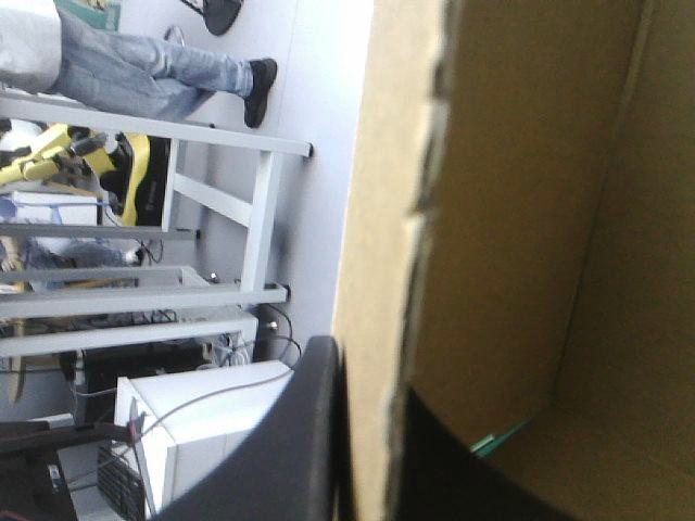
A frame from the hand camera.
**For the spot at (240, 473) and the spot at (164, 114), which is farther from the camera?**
the spot at (164, 114)

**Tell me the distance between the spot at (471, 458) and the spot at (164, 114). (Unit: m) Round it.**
2.2 metres

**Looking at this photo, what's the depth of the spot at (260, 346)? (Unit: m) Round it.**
2.3 metres

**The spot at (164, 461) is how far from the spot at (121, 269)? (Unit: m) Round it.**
1.7 metres

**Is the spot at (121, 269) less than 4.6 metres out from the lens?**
yes

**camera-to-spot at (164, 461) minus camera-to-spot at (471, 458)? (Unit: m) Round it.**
1.3 metres

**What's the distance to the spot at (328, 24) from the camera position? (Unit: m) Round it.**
1.9 metres

